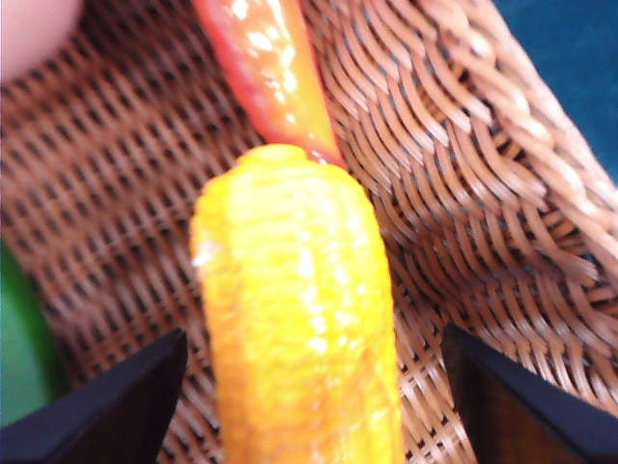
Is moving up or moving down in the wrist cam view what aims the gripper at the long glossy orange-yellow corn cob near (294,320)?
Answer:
up
